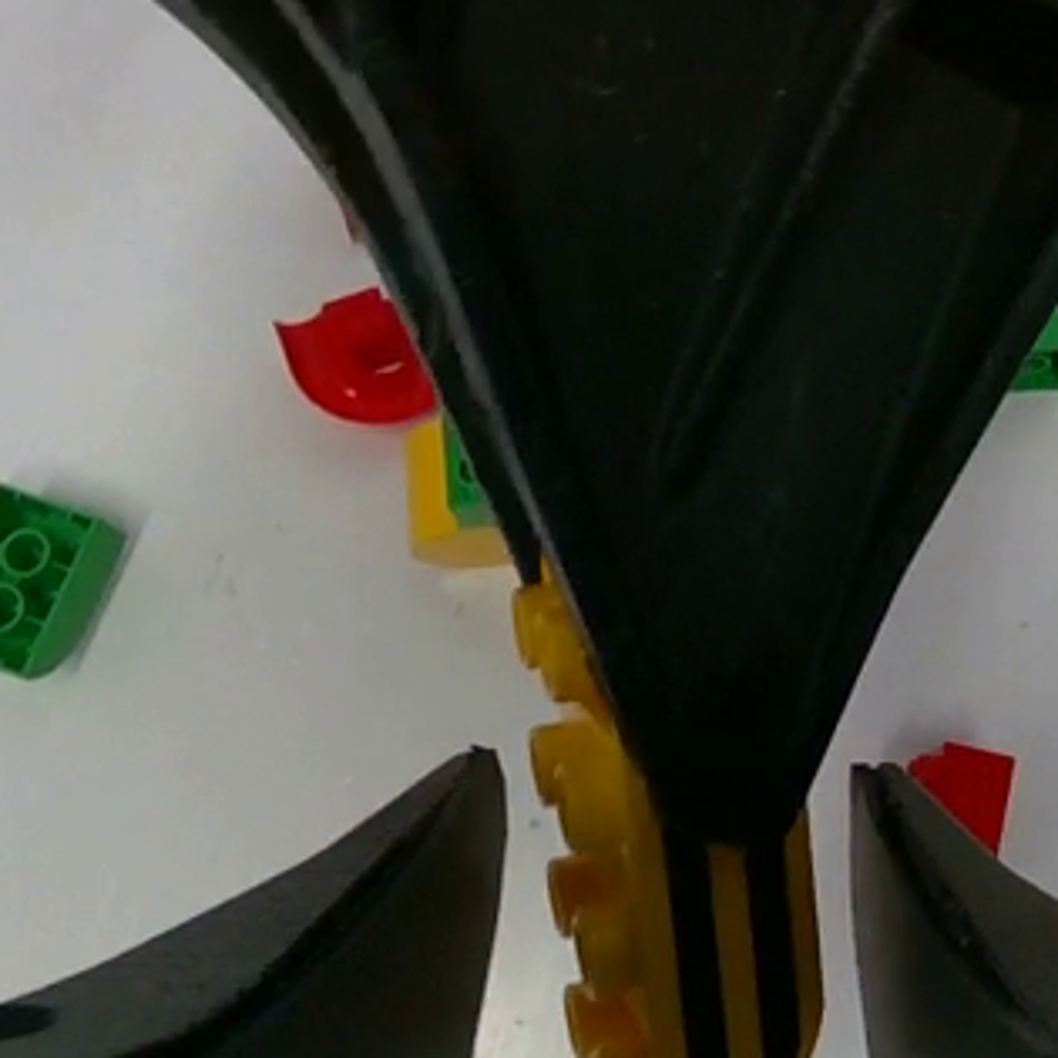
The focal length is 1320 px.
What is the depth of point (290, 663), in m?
0.371
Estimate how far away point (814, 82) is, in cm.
10.8
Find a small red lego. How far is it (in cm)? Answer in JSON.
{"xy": [350, 354], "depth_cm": 37.6}
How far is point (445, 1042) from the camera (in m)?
0.127
